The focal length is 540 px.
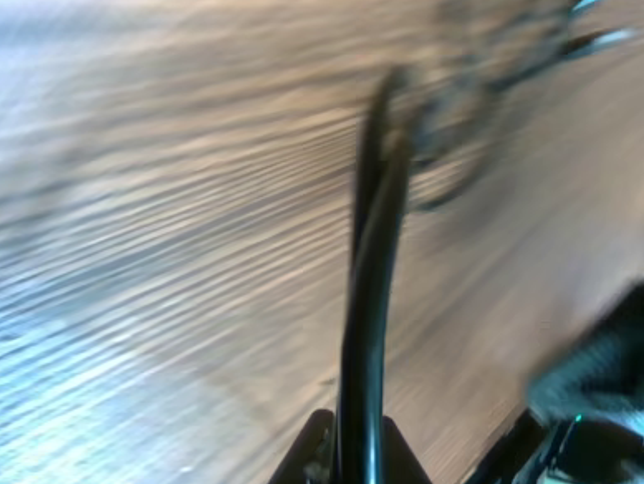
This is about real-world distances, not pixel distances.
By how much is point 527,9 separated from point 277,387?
0.213 meters

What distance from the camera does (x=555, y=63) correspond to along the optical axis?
29.5 centimetres

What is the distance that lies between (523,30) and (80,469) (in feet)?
0.865

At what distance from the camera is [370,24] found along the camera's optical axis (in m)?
0.188

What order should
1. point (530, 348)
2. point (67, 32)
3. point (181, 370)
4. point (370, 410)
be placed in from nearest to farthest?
point (370, 410) < point (67, 32) < point (181, 370) < point (530, 348)

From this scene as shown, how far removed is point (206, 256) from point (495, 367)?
27.3cm

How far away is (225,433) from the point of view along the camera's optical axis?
0.669 ft

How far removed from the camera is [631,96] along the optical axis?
0.400 m

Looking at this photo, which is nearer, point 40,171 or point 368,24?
point 40,171

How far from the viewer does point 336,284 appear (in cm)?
22.2

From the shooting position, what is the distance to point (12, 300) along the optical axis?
136 mm

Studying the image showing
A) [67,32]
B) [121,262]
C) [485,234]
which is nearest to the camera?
[67,32]

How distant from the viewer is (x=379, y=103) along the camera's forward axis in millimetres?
205

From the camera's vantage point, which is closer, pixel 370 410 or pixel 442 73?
pixel 370 410

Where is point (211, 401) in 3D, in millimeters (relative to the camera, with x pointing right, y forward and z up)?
(-39, 193, -57)

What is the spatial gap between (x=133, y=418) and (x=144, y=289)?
4.4cm

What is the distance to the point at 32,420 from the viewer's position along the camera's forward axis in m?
0.149

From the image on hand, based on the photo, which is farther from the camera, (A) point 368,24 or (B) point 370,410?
(A) point 368,24

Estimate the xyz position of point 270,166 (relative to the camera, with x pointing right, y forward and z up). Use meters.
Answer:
(-0.016, 0.178, 0.025)

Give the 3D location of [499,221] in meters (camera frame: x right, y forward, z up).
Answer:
(0.103, 0.307, 0.012)

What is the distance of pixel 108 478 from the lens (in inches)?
6.81

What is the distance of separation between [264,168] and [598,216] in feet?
1.176

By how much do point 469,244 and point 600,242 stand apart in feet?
0.764
